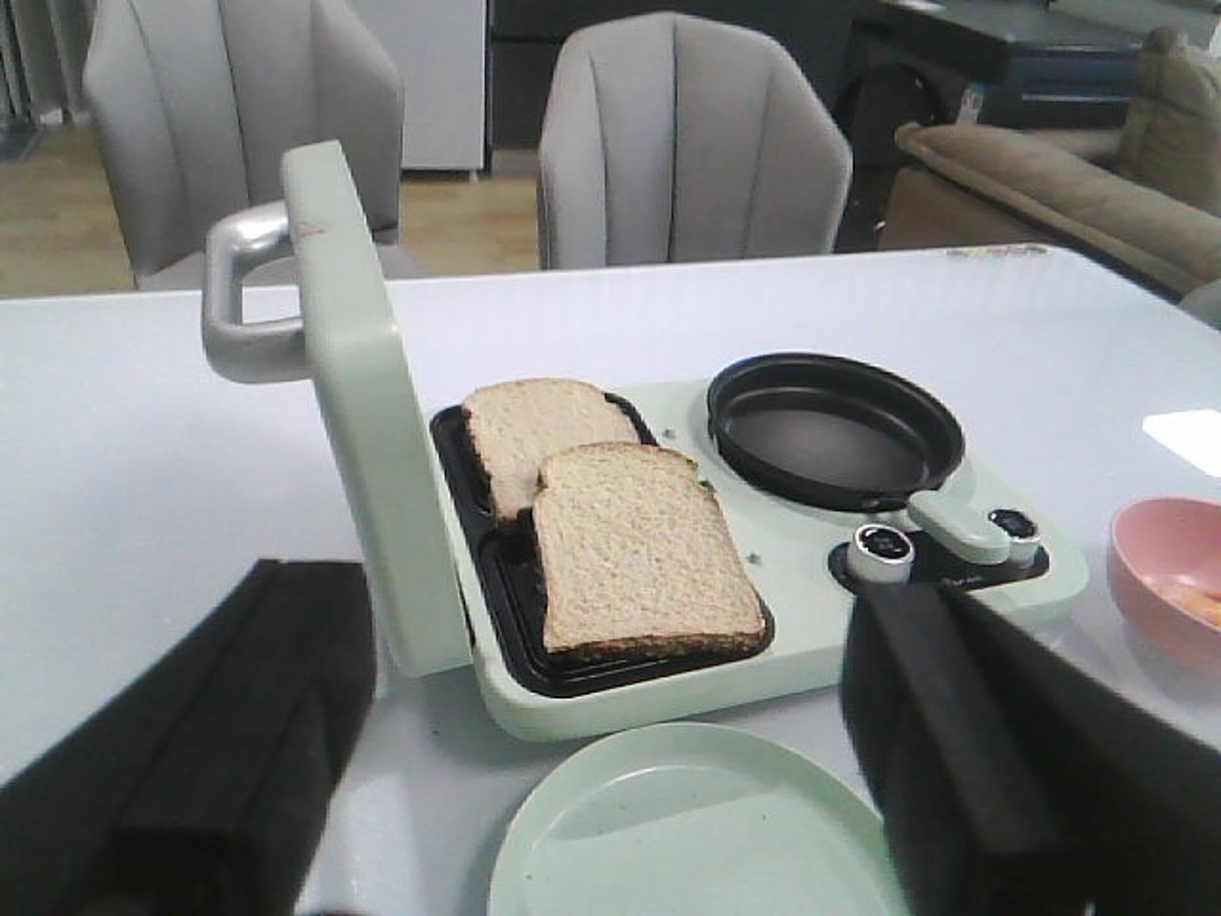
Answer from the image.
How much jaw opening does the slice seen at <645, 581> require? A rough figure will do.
Around 0.10 m, I'd say.
